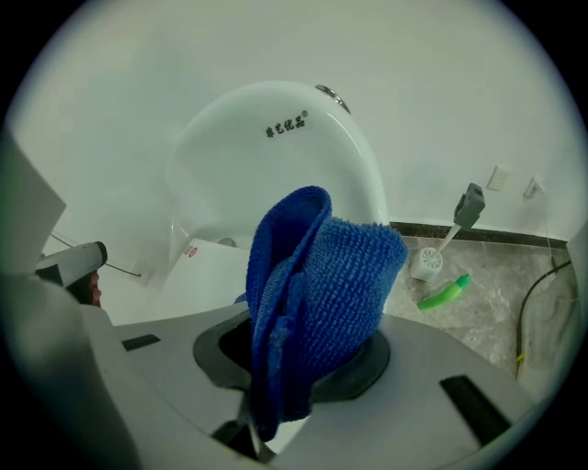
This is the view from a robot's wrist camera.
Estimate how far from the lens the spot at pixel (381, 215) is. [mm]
Somewhere near 96 mm.
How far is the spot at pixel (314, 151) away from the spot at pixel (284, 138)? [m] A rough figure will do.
0.03 m or so.
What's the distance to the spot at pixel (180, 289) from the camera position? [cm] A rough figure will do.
Looks like 20 cm.
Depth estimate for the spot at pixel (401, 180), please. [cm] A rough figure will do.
Looks like 35 cm.
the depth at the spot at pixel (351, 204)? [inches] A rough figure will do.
Looks like 5 in.
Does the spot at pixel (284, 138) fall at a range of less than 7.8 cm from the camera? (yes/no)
no
